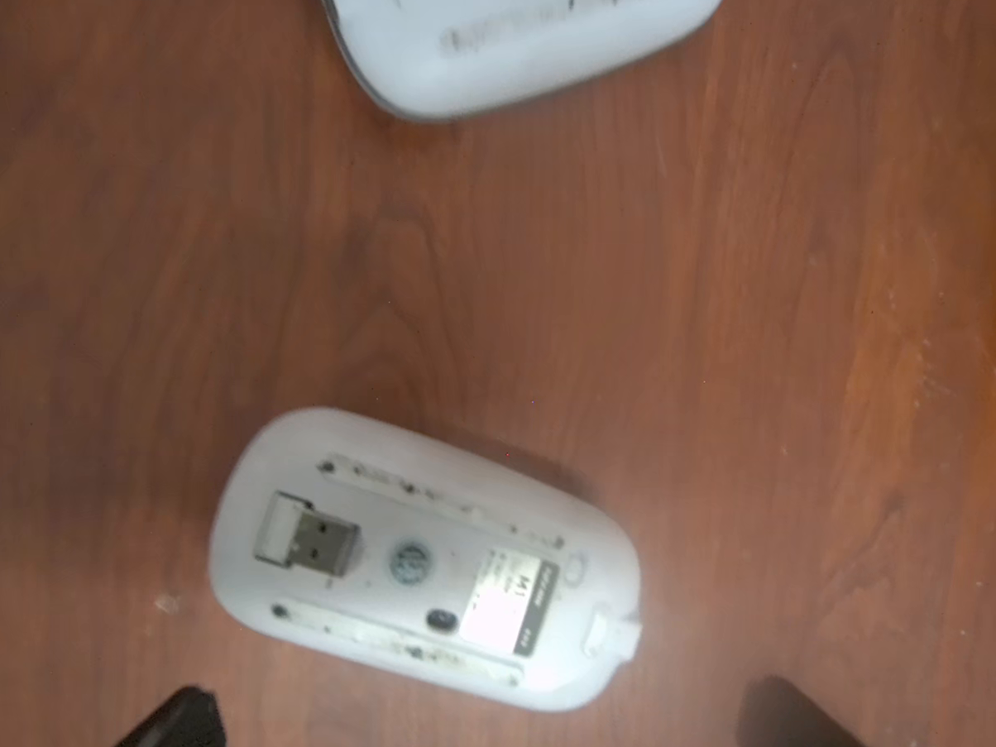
Work out how far the gripper fingertips are from the clean white mouse at x=392, y=553. Report lengths in millimeters. No need to be exact. Reply in plain English. Answer: It's 47 millimetres.
